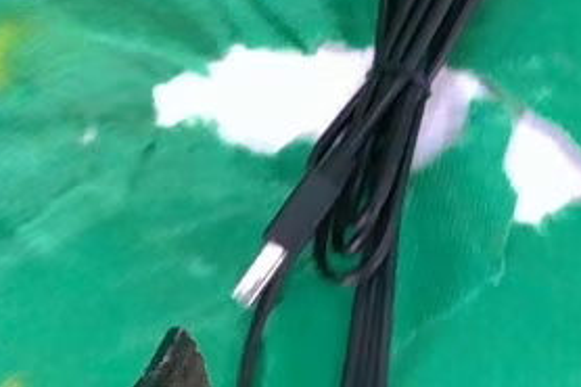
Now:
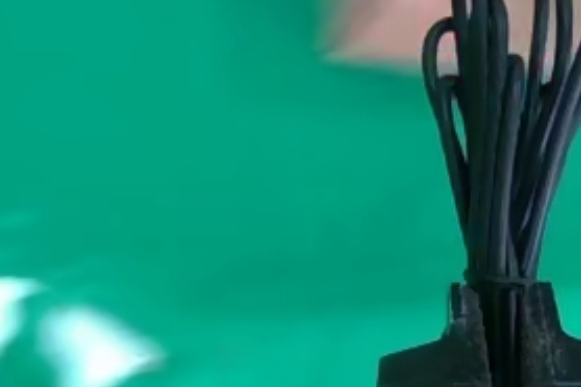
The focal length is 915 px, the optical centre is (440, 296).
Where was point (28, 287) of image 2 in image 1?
[480, 83]
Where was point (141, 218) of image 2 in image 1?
out of view
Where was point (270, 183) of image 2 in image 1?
out of view
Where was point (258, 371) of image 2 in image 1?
out of view
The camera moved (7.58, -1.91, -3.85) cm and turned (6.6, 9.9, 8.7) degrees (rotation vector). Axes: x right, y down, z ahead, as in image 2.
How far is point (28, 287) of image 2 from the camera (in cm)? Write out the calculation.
Same point in image 1: (480, 83)
Lens distortion: small
Corrected for the turn = (480, 83) rotated by (-6.6, -9.9, -8.7) degrees = (298, 198)
Shift in x = 298 - 28 = 270 px
Pixels from centre = 298 - 440 = -142 px
Depth = (focal length * move right - pixels from centre * move ahead) / shift = (915 * 7.58 - (-142) * (-3.85)) / 270 = (6935.7 - 546.7) / 270 = 6389 / 270 = 23.7 cm
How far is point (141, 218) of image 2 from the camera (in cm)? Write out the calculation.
Same point in image 1: out of view, so can't triangulate
Depth by eye ~ 24.4 cm
